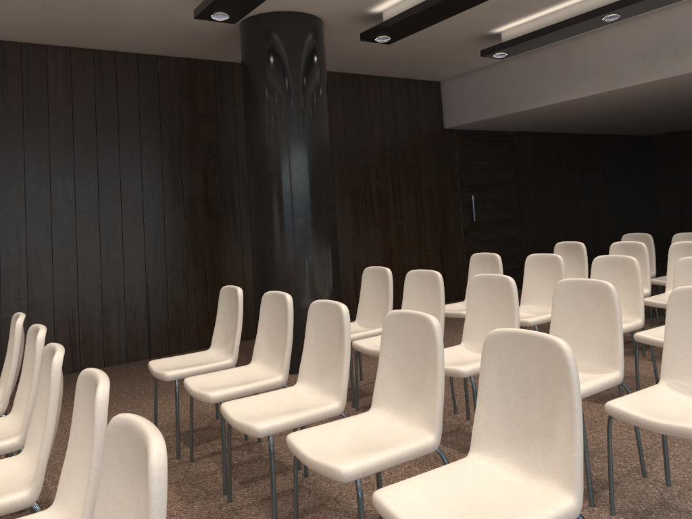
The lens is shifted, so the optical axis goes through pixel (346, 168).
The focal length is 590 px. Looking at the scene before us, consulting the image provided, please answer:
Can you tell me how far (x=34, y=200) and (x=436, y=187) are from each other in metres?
5.06

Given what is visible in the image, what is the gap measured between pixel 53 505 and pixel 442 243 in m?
6.90

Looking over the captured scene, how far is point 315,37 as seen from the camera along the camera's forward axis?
213 inches

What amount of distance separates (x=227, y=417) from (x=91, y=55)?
4499 millimetres

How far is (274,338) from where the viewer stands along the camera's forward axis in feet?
11.2

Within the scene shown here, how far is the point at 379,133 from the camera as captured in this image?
791 cm

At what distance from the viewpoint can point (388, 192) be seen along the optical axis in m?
7.90

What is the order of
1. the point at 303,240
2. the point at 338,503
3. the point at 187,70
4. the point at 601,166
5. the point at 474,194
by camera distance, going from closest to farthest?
1. the point at 338,503
2. the point at 303,240
3. the point at 187,70
4. the point at 474,194
5. the point at 601,166

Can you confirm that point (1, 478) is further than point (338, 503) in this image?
No

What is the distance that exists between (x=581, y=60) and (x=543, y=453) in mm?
5710

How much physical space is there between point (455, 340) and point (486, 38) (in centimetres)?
325

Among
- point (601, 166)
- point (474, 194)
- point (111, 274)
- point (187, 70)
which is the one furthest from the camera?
point (601, 166)

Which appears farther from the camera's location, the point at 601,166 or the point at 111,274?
the point at 601,166

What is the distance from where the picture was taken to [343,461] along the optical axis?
6.65ft

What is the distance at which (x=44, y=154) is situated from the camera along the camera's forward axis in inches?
222

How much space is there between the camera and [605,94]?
262 inches

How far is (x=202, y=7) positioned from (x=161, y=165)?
230 cm

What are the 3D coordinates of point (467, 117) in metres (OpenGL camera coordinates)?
(1.68, 0.70, -8.19)

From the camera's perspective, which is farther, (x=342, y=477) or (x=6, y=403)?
(x=6, y=403)

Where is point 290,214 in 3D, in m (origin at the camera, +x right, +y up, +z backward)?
(-0.48, -0.40, -5.12)

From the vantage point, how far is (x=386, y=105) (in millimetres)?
8022

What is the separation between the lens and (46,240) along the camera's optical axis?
557cm

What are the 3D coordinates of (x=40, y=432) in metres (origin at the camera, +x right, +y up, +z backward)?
(-1.16, -1.01, -2.25)
